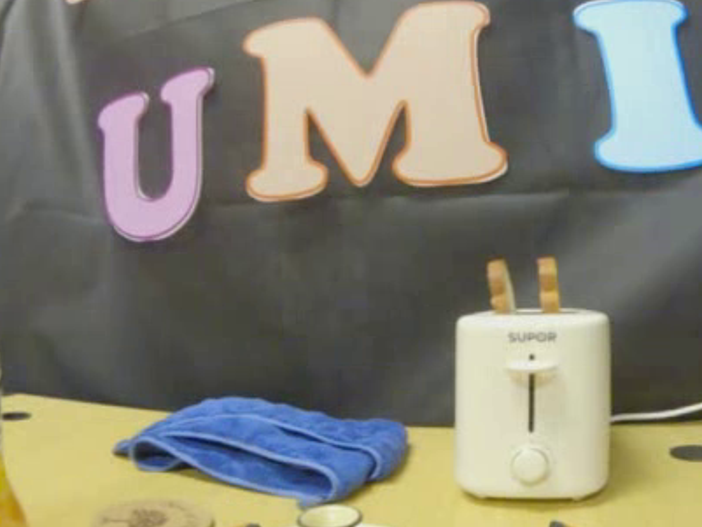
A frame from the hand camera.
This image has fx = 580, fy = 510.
Question: 210 mm — is pixel (662, 485) closer than that to the camera? Answer yes or no.
Answer: No

Question: Please report the distance between the lens and the toaster at (533, 401). (Unit: millimetres)
Answer: 426 mm

Question: The blue towel at (266, 445) or the coaster at (153, 522), which one's closer?
Answer: The coaster

Question: Am I right that pixel (370, 468) is closer to the camera than pixel (247, 132), or not? Answer yes or no.
Answer: Yes

